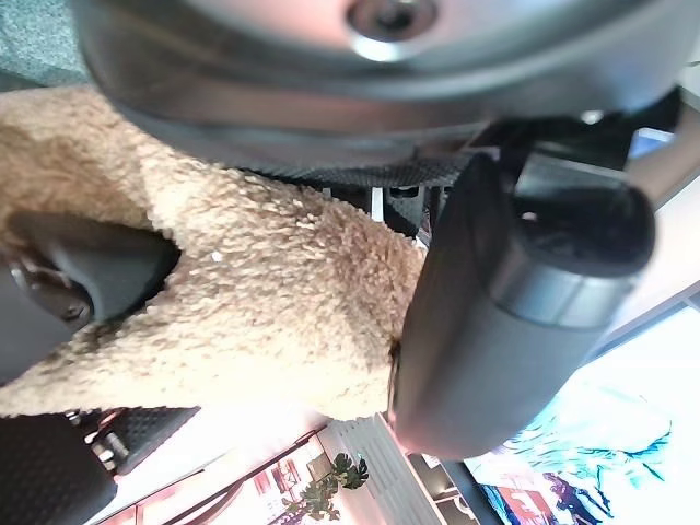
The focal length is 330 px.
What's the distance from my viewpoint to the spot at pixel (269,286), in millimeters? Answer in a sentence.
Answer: The z-distance from the camera to the spot at pixel (269,286) is 76 mm.
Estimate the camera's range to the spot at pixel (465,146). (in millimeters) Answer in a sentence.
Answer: In this image, the depth of the spot at pixel (465,146) is roughly 61 mm.
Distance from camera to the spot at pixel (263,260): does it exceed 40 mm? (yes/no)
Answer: yes
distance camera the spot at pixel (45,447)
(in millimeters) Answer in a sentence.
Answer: The camera is separated from the spot at pixel (45,447) by 107 mm.
